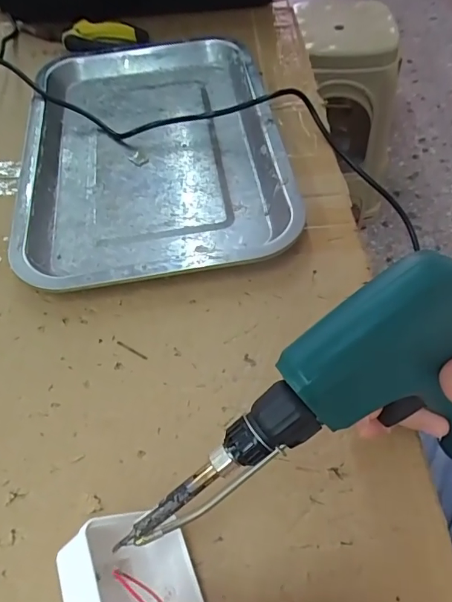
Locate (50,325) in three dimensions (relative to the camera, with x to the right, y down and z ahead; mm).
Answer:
(-118, 17, 313)

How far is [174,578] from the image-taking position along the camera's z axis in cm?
21.2

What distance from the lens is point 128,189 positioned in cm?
38.3

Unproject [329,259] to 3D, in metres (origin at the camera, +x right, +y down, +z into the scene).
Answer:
(0.074, -0.030, 0.332)

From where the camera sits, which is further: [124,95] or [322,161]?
[124,95]

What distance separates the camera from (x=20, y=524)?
241mm

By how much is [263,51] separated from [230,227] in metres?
0.263

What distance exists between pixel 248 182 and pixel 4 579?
30.9 centimetres

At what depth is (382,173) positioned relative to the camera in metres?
1.587

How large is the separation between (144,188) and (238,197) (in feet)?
0.253

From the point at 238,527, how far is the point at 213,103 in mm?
385

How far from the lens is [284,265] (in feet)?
1.090

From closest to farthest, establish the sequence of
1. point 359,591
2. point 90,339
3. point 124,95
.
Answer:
point 359,591 → point 90,339 → point 124,95

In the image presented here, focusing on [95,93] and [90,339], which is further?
[95,93]

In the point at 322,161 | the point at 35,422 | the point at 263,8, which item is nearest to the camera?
the point at 35,422

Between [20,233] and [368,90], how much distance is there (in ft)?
3.597

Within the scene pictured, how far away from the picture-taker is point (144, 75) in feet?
1.609

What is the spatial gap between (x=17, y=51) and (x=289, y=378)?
55.5 cm

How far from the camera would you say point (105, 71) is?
0.491m

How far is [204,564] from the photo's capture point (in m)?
0.224

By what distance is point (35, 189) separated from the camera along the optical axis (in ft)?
1.217

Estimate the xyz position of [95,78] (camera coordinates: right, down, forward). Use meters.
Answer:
(-0.135, -0.229, 0.489)

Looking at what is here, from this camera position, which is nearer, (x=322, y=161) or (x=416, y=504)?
(x=416, y=504)
